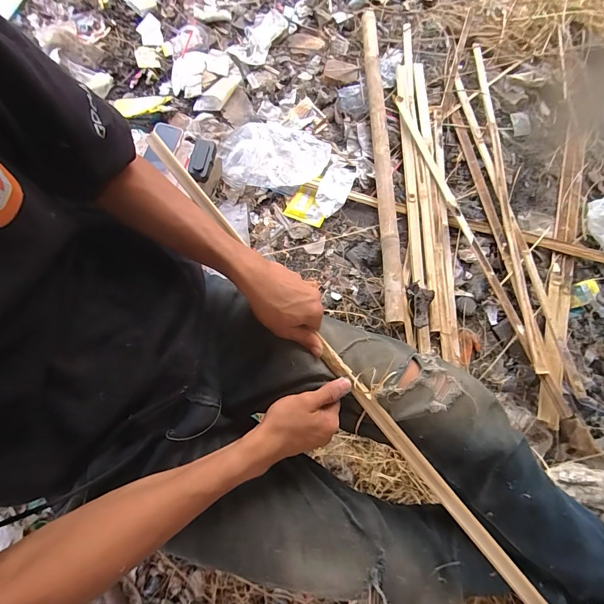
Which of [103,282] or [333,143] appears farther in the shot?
[333,143]

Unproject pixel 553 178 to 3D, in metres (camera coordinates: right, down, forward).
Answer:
(0.668, -0.329, 0.905)

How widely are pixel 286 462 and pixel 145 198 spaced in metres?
0.401

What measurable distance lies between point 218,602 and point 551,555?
22.42 inches

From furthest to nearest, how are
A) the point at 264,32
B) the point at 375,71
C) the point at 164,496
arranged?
the point at 264,32 > the point at 375,71 > the point at 164,496

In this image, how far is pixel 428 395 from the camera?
0.431 m

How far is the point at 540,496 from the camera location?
1.506 ft

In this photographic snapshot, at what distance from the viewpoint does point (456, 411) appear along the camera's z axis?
0.429 m

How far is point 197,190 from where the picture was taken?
483mm

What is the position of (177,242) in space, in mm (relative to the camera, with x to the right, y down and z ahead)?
(-147, -70, 404)

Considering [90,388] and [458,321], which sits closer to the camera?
[90,388]

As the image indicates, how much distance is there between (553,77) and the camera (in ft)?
3.113

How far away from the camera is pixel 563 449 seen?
75.1 centimetres

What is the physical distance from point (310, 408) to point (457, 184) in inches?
29.99

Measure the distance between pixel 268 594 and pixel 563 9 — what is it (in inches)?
62.90

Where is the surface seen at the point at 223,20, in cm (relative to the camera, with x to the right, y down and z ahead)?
(-23.3, -83.8, 101.4)

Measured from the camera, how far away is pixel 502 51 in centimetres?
95.1

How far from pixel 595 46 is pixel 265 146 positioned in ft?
3.313

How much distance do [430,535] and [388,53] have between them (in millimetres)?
1185

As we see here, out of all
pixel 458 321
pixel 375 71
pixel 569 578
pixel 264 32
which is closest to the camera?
pixel 569 578

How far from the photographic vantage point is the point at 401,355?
1.513 ft

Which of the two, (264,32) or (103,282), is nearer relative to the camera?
(103,282)

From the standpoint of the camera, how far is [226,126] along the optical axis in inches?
35.66
